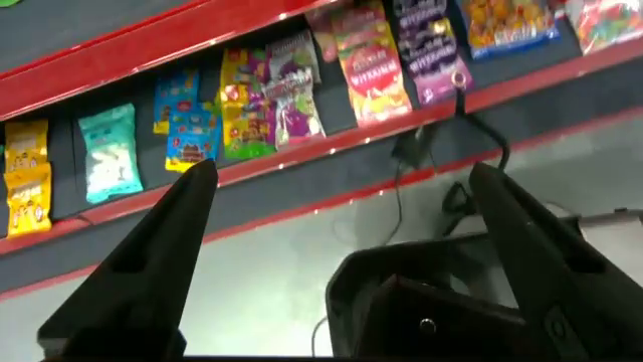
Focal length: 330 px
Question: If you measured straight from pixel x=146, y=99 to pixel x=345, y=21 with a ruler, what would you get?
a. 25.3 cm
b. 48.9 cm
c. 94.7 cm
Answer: b. 48.9 cm

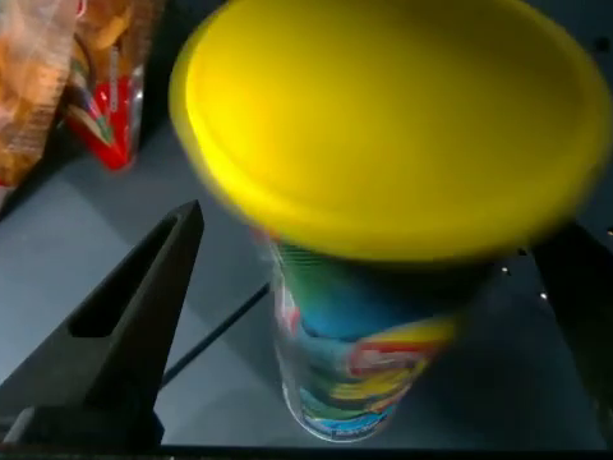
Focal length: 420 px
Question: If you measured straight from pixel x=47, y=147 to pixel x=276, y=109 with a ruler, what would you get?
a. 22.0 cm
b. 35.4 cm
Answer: b. 35.4 cm

